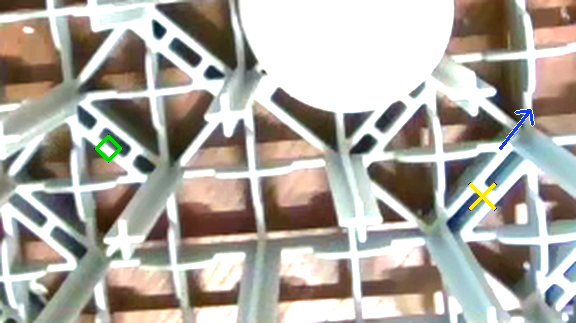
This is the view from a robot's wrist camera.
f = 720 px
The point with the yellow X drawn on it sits 313 millimeters from the camera.
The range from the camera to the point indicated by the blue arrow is 299 millimeters.
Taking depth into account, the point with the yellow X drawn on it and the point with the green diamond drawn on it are 159 millimeters apart.
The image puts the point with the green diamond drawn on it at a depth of 305 millimeters.
